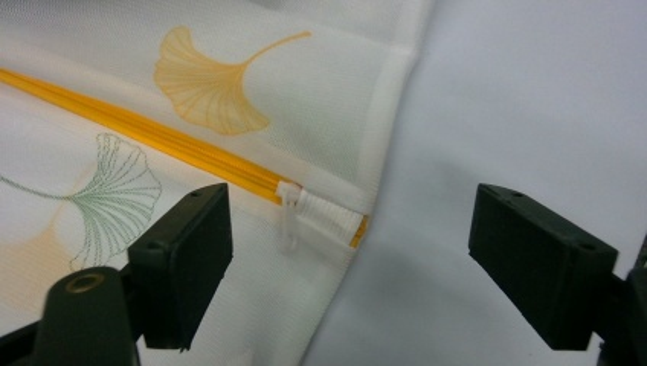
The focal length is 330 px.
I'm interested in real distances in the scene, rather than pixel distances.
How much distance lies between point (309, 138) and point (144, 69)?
0.077 m

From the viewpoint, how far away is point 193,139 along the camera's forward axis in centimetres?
13.4

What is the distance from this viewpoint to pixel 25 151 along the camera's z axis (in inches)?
5.47

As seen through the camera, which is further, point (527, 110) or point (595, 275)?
point (527, 110)

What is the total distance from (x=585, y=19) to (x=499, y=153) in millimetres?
77

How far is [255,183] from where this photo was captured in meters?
0.130

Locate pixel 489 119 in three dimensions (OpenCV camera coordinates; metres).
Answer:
(0.071, -0.027, 0.142)

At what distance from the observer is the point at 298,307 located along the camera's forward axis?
12.0 centimetres

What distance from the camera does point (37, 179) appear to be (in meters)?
0.136

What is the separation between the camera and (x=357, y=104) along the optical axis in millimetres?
125

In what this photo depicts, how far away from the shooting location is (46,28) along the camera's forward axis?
0.145m

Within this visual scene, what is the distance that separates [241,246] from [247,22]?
9.7cm

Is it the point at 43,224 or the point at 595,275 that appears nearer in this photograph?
the point at 595,275

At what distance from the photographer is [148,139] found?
0.137 metres

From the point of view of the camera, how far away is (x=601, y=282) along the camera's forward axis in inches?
2.65

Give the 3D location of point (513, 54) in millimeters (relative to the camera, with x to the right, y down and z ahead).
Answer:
(83, -56, 143)

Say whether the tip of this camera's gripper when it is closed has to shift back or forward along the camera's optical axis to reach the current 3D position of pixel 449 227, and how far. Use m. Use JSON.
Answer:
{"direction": "forward", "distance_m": 0.026}

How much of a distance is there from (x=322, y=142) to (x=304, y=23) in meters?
0.060

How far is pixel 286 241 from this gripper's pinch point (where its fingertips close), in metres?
0.030

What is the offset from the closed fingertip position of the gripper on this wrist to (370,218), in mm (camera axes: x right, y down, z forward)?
(8, 7, 9)

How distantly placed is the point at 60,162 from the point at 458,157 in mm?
167

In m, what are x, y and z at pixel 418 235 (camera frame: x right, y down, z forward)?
(0.040, 0.022, 0.138)

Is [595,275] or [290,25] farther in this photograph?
[290,25]

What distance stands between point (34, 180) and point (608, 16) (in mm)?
259

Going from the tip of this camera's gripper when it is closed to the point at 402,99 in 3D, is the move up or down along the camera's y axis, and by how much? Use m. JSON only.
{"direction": "up", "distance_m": 0.042}
